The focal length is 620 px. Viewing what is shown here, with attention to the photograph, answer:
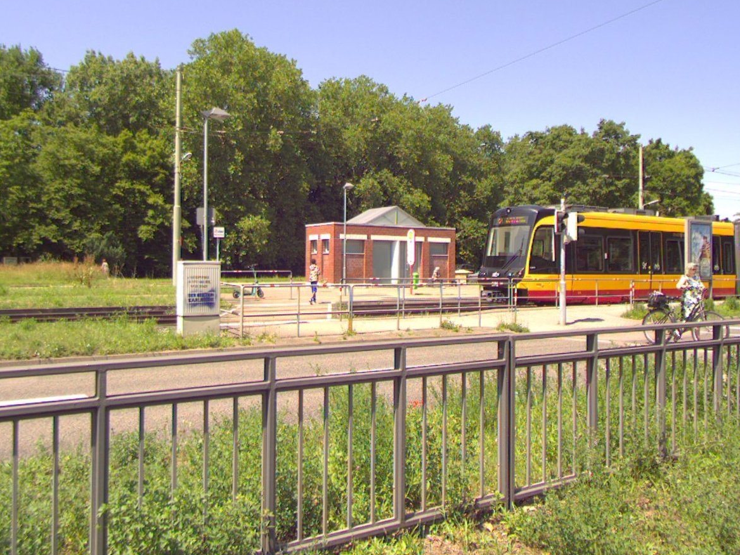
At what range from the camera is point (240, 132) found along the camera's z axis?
53680mm

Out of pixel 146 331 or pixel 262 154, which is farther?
pixel 262 154

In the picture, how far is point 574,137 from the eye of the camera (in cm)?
6542

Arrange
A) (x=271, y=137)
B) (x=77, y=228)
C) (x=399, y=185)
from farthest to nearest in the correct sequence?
(x=399, y=185) → (x=271, y=137) → (x=77, y=228)

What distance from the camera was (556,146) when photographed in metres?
67.5

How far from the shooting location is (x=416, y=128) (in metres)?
69.8

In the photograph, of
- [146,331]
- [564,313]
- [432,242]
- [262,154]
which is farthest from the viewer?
[262,154]

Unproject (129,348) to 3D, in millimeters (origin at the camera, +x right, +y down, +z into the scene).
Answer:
(-4004, 1144, 10151)

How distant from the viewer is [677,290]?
43.8ft

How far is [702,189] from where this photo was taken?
76.9 metres

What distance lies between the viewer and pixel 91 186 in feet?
158

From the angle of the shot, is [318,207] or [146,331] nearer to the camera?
[146,331]

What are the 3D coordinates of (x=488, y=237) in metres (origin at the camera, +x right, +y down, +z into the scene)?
(4.19, -1.39, 22.73)

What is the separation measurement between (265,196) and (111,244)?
779 inches

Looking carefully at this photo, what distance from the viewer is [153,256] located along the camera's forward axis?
5216cm

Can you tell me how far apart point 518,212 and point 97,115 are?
47570 millimetres

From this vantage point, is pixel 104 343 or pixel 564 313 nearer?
pixel 104 343

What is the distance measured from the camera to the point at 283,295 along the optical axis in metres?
22.8

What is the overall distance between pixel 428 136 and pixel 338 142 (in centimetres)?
1029

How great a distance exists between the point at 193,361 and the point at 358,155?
64813 mm

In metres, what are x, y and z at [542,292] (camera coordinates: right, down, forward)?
(5.66, 0.47, 21.31)

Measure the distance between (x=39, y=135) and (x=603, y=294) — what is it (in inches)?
1749

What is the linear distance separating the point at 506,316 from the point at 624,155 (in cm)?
5175
